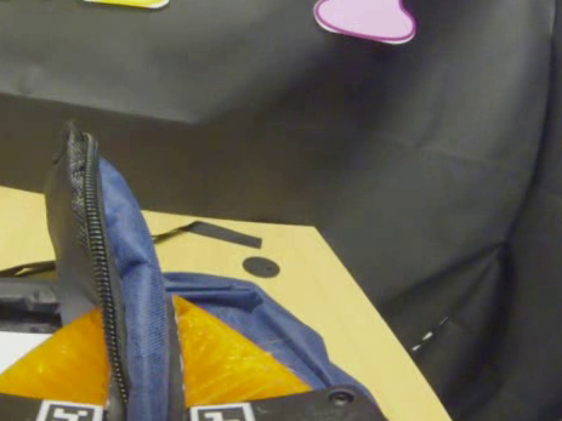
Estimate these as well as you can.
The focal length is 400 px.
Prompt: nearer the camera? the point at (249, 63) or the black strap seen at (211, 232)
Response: The point at (249, 63).

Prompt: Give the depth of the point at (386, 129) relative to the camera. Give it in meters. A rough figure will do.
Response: 0.63 m.

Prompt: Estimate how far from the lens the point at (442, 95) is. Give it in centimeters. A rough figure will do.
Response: 61 cm.

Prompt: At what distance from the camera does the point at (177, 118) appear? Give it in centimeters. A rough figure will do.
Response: 55 cm.

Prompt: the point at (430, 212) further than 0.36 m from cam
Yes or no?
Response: Yes.

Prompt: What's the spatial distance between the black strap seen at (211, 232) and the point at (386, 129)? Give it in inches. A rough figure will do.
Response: 13 in.

